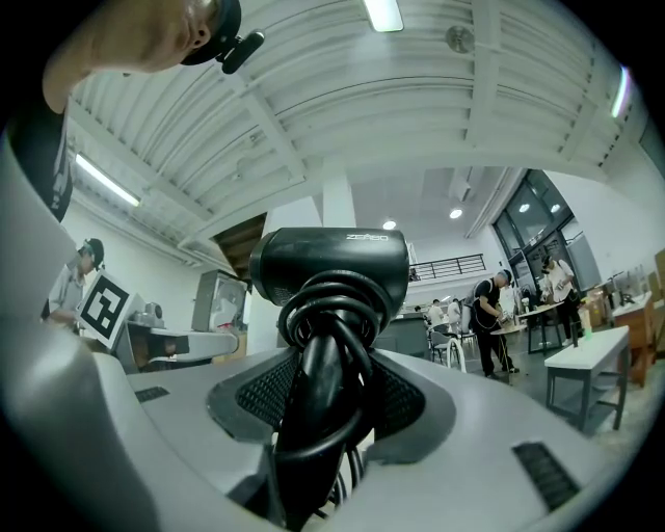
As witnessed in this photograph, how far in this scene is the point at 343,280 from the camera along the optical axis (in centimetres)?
9.5

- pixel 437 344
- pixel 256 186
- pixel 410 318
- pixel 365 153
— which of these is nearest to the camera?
pixel 410 318

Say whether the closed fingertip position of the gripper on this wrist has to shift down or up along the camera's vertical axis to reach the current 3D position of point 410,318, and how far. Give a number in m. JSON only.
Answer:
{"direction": "down", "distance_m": 0.304}

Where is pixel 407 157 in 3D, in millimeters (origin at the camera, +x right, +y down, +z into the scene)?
(687, -1034, 1176)

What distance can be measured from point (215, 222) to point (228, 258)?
2.620 ft

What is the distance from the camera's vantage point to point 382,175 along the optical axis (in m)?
1.38

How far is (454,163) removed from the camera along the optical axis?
1153 millimetres

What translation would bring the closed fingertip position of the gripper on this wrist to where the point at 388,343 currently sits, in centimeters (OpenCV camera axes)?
(41.4, 48.9, 95.4)

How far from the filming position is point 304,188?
5.032 feet

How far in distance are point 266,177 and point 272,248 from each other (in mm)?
1957

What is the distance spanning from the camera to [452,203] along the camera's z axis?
193.52 inches

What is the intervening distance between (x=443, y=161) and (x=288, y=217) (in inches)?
69.06

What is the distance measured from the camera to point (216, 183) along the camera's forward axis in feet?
5.03

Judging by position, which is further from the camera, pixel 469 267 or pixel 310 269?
pixel 469 267

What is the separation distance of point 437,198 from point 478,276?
3437 mm

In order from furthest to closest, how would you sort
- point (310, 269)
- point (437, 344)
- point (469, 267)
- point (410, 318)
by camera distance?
point (469, 267) > point (437, 344) > point (410, 318) > point (310, 269)

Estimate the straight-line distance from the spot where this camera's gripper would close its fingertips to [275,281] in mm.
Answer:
56

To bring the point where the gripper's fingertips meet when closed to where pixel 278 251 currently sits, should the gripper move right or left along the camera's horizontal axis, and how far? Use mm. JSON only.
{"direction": "left", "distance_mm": 31}

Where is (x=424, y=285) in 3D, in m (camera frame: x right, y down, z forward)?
(3.572, 0.597, 5.602)

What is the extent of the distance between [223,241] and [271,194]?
1441 millimetres

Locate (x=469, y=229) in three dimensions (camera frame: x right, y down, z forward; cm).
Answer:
(619.0, -186.0, 568.9)

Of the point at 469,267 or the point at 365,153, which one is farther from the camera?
the point at 469,267

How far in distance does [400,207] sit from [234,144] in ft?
18.73

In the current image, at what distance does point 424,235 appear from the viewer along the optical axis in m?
6.37

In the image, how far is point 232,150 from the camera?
47.44 inches

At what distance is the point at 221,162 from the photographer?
1302 millimetres

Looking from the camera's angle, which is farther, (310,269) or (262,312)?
(262,312)
